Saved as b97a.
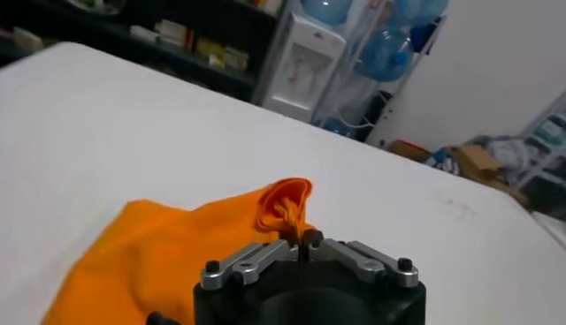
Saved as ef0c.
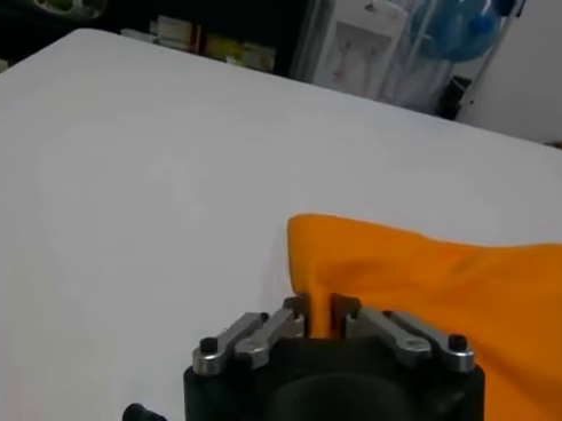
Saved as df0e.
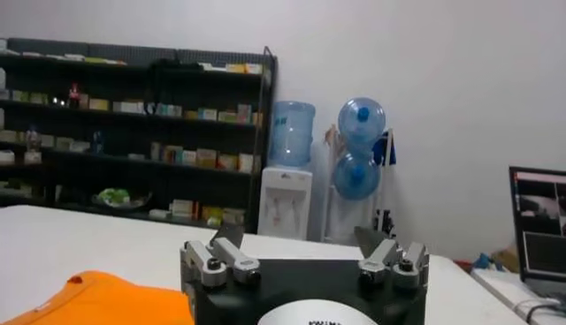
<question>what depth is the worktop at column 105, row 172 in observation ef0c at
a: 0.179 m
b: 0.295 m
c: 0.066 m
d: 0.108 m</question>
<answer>b</answer>
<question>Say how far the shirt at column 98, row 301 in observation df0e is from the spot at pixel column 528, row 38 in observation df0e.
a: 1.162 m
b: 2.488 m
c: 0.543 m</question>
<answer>b</answer>
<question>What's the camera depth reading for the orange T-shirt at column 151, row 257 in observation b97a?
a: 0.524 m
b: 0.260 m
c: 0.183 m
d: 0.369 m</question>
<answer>b</answer>
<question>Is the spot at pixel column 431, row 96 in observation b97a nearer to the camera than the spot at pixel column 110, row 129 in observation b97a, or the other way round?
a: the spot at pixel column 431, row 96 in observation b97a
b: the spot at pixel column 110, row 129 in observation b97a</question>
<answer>b</answer>
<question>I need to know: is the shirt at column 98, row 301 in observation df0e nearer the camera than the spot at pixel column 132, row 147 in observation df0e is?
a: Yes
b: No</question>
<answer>a</answer>
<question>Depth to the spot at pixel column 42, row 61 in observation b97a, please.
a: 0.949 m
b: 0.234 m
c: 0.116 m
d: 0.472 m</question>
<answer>d</answer>
